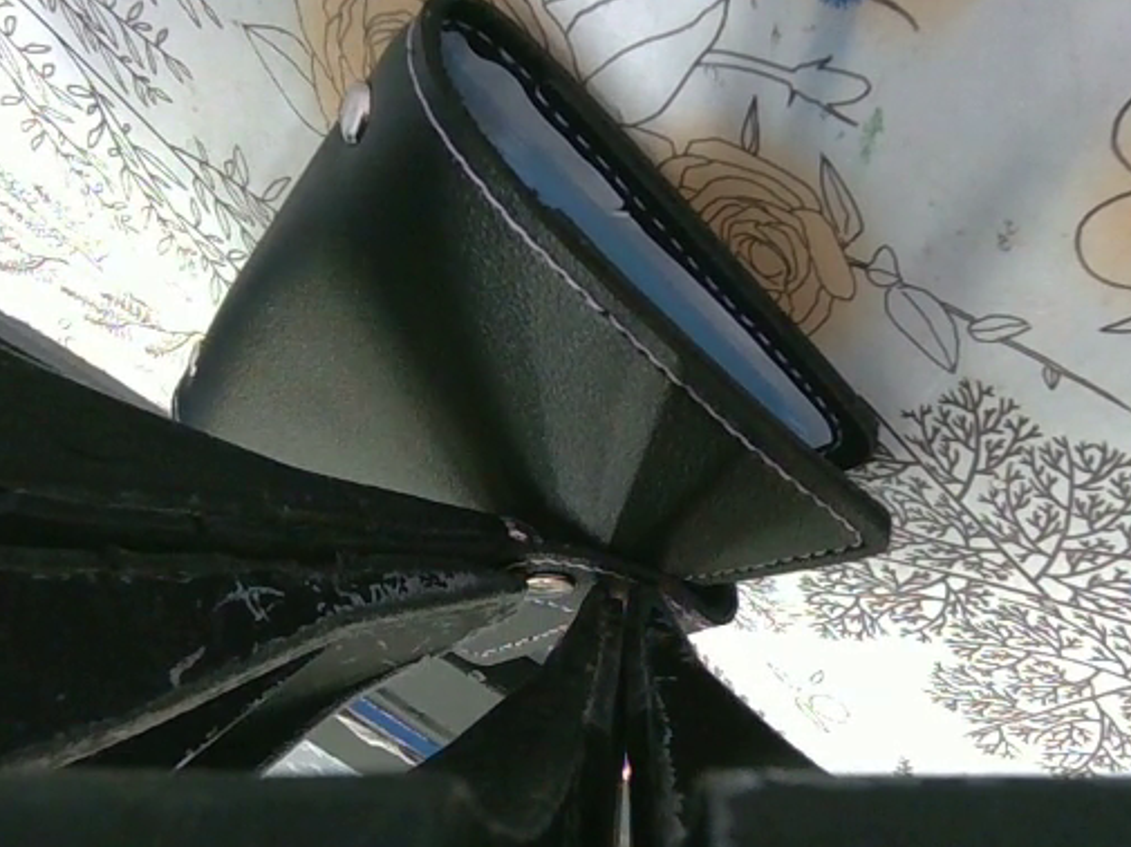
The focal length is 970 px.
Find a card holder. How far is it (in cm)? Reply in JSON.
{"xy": [500, 343], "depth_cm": 11.4}
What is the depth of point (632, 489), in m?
0.12
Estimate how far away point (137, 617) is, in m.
0.08
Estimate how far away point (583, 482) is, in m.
0.13
